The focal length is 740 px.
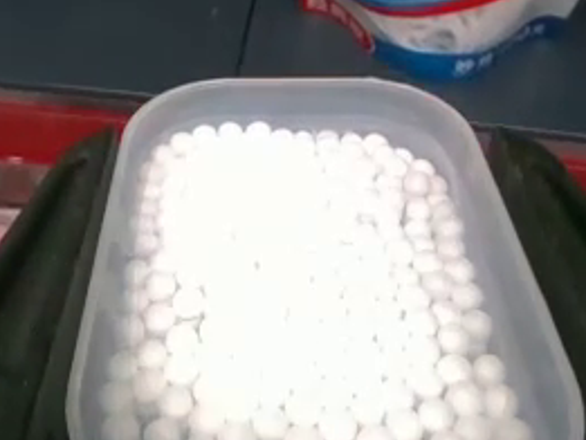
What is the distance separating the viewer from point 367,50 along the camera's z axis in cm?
34.1

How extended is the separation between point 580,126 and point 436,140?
0.221 metres

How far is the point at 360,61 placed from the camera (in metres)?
0.340

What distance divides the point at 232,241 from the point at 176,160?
0.016 meters

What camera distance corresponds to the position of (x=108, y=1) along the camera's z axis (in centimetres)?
36.0

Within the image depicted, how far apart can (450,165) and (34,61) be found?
279 millimetres

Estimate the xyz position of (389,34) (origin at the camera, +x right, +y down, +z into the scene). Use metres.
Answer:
(0.042, -0.080, 0.320)

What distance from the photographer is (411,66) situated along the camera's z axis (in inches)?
12.97

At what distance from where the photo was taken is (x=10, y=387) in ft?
0.254

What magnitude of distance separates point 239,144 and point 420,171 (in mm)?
29

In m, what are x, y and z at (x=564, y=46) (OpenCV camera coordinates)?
(0.121, -0.078, 0.335)

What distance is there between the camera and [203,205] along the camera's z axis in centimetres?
10.9

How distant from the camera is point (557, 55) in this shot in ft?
1.096

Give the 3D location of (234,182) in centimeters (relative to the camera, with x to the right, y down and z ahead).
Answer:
(-0.9, -0.6, 11.1)

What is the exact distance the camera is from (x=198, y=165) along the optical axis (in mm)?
113

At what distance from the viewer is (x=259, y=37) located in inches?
13.58

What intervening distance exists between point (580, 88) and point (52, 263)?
0.287 meters
